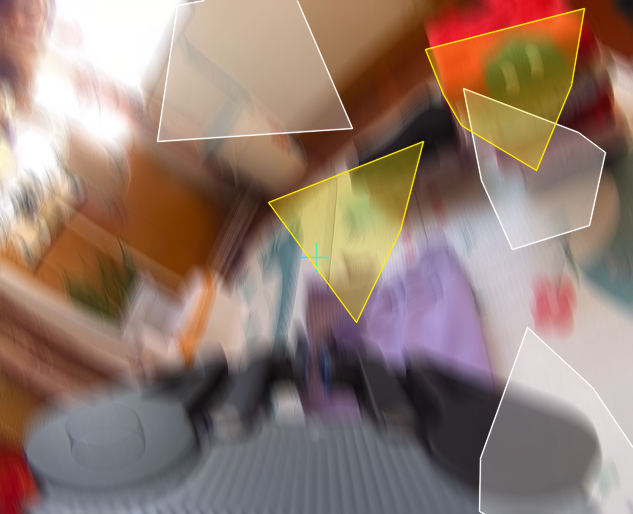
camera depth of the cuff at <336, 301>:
0.11 m.
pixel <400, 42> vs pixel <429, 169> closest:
Pixel <429, 169>.
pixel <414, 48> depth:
0.97 m.
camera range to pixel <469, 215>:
0.40 m.
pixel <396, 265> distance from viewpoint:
0.48 m.
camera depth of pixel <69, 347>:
0.63 m.
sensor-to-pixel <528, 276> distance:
0.28 m.
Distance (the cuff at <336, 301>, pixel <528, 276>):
0.29 m.
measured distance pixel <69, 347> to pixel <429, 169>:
1.03 m.
